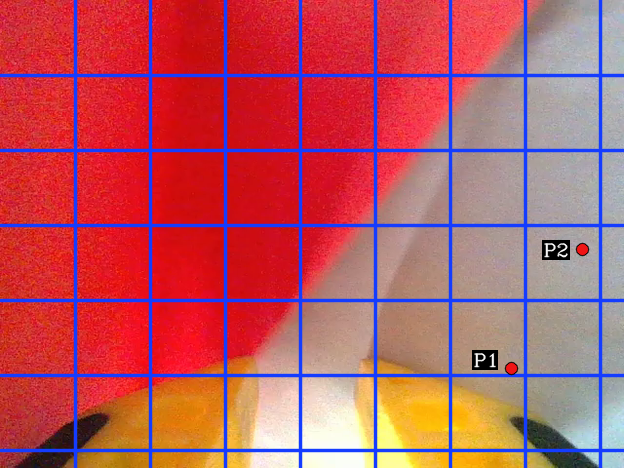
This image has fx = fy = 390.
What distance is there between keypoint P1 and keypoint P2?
roughly 2.7 centimeters
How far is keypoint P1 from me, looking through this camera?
roughly 7.5 centimeters
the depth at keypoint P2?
roughly 6.5 centimeters
